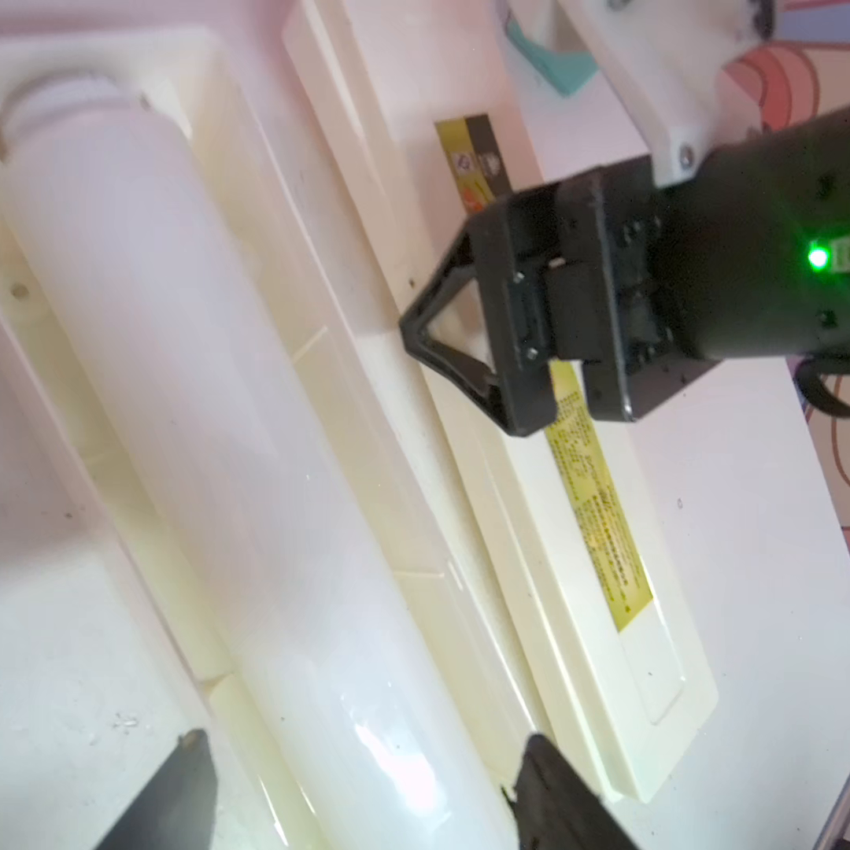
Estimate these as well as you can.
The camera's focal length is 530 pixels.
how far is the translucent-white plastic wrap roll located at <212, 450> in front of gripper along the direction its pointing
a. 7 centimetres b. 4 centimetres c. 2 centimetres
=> a
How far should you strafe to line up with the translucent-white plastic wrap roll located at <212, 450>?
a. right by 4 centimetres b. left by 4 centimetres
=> b
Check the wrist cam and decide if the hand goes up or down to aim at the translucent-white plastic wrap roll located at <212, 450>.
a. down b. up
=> b
